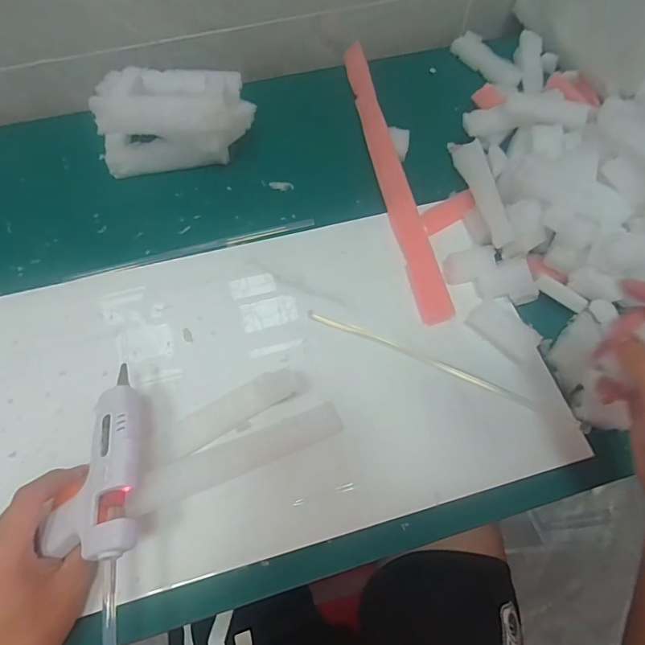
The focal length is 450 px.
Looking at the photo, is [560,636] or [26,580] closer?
[26,580]

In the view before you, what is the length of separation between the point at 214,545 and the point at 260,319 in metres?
0.201

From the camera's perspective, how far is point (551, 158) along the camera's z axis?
467 mm

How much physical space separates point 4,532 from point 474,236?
0.471 metres

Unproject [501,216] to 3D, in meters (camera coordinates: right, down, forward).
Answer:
(0.178, -0.105, 0.450)

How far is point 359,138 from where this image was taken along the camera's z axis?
559 mm

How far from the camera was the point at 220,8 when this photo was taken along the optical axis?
0.553m

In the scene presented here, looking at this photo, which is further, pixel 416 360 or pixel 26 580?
pixel 416 360

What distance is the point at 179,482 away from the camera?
373 millimetres

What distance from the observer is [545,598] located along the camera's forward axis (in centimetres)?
99.1

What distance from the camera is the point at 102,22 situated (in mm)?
546

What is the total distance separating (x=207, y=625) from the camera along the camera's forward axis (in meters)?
0.468

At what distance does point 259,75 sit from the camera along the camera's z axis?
655 mm

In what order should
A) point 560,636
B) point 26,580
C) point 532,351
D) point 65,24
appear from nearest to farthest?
1. point 26,580
2. point 532,351
3. point 65,24
4. point 560,636

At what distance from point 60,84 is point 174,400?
471 millimetres

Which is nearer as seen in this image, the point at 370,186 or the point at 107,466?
the point at 107,466

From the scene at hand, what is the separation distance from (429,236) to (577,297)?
15.8 cm

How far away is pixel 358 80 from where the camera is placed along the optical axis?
60.4 cm

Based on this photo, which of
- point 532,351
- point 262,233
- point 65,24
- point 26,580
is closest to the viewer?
point 26,580

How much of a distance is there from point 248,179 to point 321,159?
91 millimetres

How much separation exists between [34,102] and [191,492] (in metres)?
0.567

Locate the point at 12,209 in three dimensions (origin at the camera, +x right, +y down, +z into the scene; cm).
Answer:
(-35.3, -12.9, 51.6)

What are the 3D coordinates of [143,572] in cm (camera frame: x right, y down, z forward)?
(-13.6, 19.0, 34.4)
